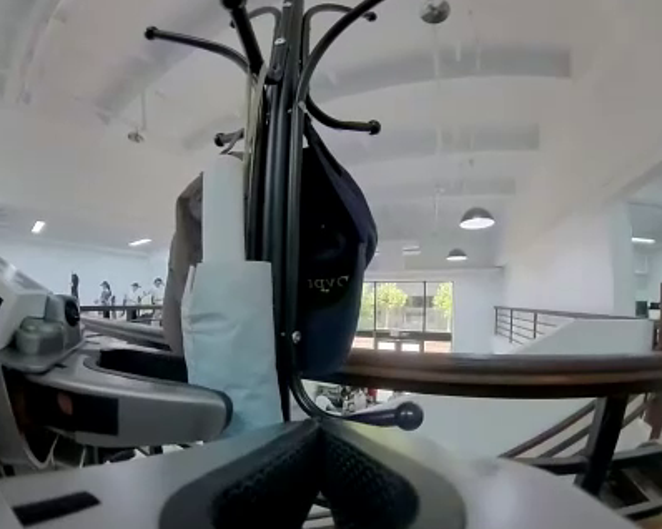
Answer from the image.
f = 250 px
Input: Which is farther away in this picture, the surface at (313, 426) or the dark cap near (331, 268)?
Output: the dark cap near (331, 268)
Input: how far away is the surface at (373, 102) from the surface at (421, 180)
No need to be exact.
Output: approximately 191 centimetres
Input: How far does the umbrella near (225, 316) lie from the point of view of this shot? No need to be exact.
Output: approximately 15 centimetres
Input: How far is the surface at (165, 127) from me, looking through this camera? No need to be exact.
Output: approximately 308 centimetres
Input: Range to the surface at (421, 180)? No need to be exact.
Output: approximately 457 centimetres
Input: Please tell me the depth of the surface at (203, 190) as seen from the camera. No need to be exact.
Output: approximately 18 centimetres
